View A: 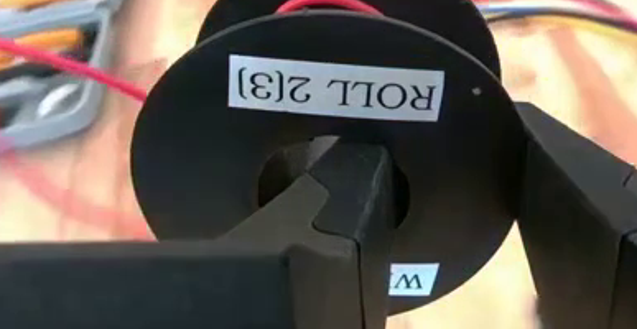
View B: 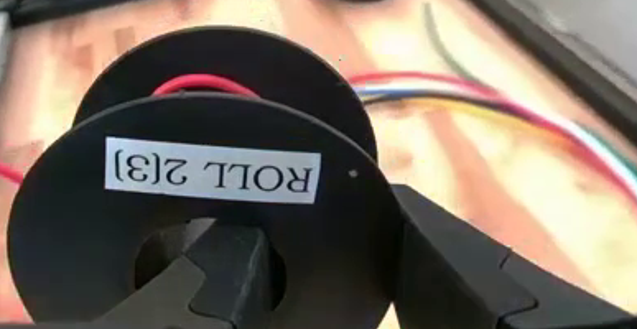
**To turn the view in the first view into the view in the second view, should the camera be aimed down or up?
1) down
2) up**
2

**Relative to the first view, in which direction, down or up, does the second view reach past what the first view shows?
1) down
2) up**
2

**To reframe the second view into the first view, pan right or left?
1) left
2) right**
1

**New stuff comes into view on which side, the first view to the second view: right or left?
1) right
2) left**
1

